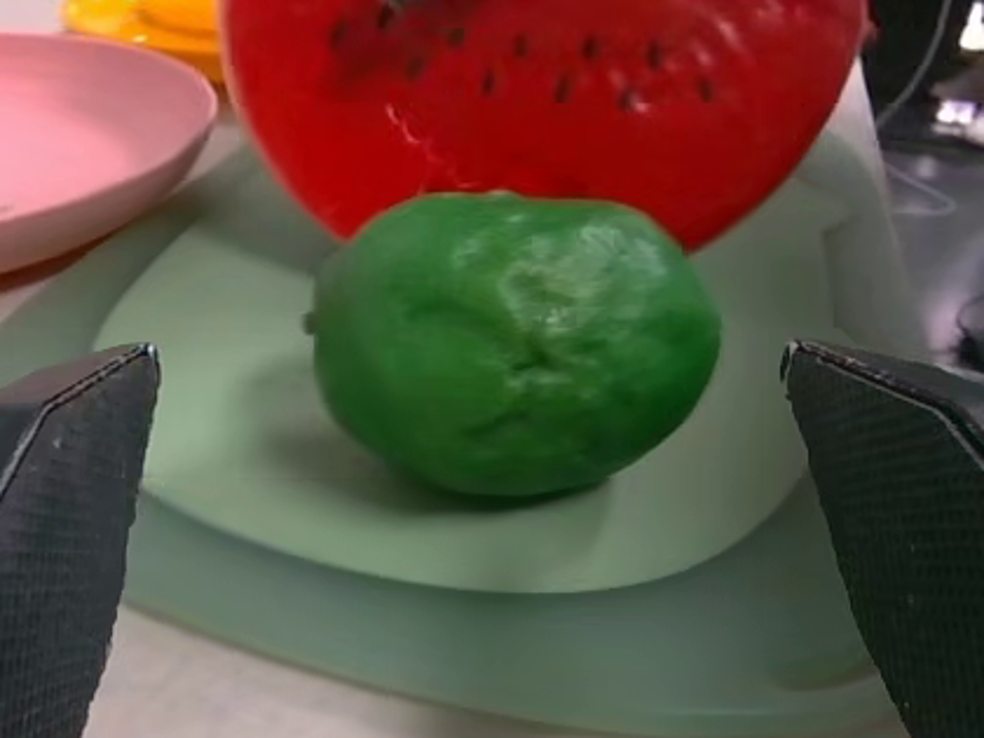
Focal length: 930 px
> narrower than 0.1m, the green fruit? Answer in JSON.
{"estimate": true}
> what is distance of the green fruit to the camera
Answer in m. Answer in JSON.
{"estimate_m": 0.142}
